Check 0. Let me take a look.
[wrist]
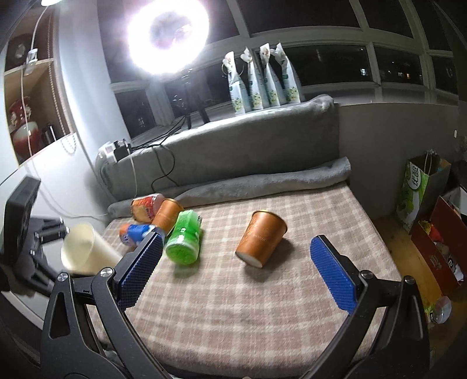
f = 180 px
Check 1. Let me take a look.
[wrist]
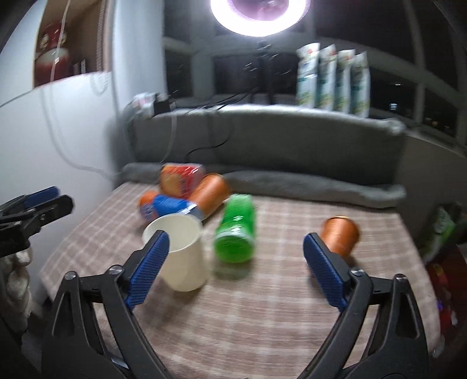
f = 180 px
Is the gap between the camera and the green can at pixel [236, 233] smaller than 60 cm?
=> yep
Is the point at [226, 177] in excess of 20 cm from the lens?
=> yep
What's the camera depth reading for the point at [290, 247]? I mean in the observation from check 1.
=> Maybe 28.8 cm.
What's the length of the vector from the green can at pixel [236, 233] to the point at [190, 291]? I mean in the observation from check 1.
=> Best guess: 11.2 cm.
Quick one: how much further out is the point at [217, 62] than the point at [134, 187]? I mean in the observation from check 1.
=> The point at [217, 62] is farther by 52.6 cm.
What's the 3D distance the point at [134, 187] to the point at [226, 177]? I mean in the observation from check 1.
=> About 30.0 cm.
